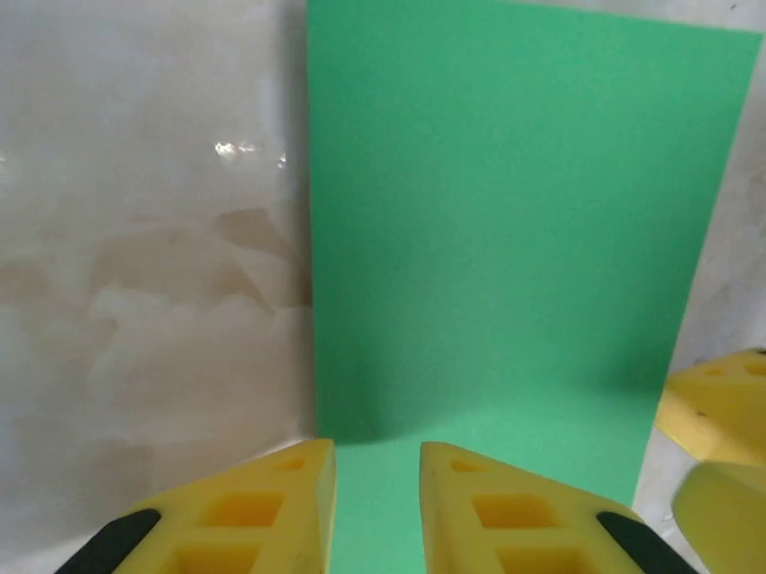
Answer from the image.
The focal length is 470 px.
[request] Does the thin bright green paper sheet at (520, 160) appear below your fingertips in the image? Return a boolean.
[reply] False
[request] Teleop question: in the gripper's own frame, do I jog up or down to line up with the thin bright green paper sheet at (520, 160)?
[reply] Up
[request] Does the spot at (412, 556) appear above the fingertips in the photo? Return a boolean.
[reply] False
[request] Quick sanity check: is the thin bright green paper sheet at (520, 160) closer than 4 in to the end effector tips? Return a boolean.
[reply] True
